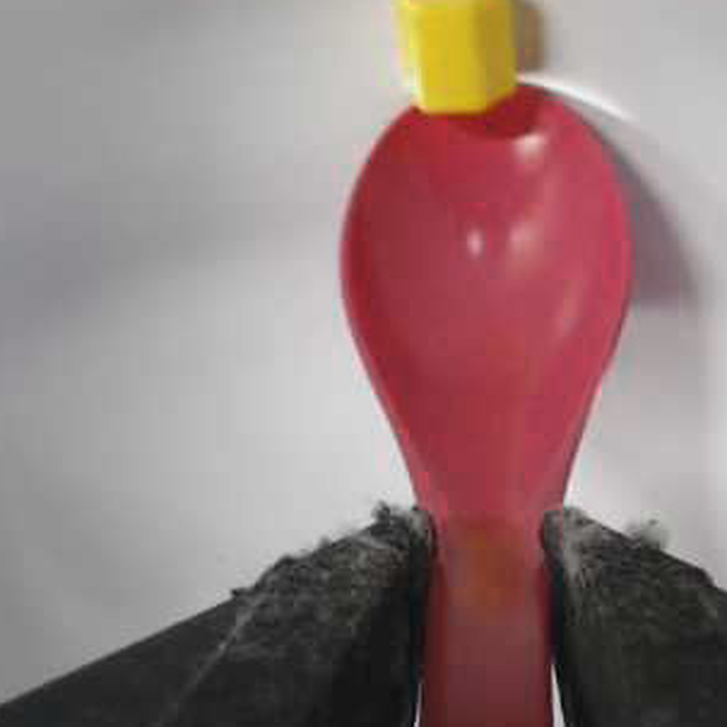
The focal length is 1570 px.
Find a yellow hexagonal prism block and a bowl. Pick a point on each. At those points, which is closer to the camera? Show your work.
Yellow hexagonal prism block: pixel (456, 39), depth ≈ 19.7 cm
Bowl: pixel (71, 256), depth ≈ 22.0 cm
Compare the depths: 19.7 < 22.0
Closer: yellow hexagonal prism block
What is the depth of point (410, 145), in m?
0.20
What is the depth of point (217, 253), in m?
0.23
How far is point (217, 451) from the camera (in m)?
0.23
